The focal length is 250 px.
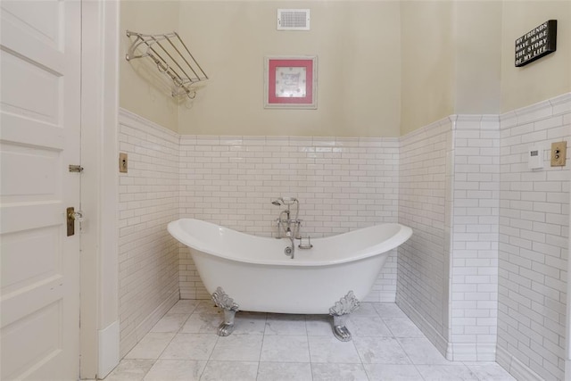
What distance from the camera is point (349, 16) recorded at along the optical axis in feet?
7.63

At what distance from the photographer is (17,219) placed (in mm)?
1027

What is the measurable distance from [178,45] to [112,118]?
1.23m

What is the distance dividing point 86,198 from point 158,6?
1.59m

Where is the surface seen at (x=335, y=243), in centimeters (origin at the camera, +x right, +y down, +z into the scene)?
(43, 46, 221)

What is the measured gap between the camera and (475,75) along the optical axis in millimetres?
1529

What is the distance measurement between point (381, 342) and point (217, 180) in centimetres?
183

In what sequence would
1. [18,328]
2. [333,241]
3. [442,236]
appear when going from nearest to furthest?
[18,328] < [442,236] < [333,241]

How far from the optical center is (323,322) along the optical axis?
1944mm

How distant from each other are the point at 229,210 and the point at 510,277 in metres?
2.06

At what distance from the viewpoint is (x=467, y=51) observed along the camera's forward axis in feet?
4.99

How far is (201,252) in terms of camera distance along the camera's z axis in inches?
66.9

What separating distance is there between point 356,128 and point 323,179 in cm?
57

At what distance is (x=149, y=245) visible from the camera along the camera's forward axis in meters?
1.85

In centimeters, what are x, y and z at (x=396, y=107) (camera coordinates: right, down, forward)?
(104, -77, 235)

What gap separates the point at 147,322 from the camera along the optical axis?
1809 mm

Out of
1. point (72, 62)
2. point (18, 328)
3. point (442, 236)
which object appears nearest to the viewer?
point (18, 328)

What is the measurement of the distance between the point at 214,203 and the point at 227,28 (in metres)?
1.64

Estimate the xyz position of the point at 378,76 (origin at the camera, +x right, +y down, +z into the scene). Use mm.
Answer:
(870, -1066, 2354)

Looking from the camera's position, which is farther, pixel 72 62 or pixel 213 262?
pixel 213 262

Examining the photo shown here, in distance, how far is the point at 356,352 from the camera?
63.2 inches

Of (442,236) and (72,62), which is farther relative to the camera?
(442,236)
